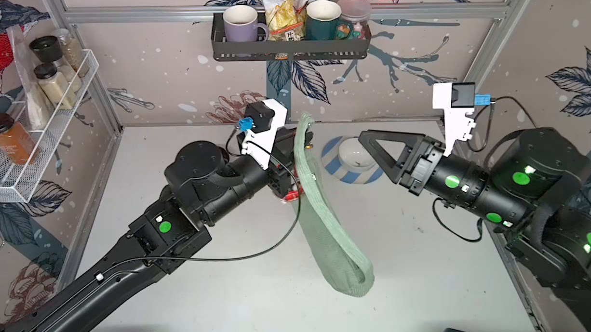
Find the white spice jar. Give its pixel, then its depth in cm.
(47, 75), 75.7 cm
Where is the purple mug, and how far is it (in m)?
(241, 23), 0.819 m
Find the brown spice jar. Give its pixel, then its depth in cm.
(73, 50), 86.1 cm
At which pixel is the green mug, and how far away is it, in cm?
(324, 21), 80.6 cm
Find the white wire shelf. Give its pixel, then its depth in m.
(16, 181), 0.631 m
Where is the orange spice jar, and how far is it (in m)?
(9, 136), 0.663 m
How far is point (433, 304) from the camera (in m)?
0.83
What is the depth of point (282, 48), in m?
0.88
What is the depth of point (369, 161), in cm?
107.7
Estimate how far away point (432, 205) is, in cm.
46.8
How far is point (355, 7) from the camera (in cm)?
86.3
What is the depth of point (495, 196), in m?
0.41
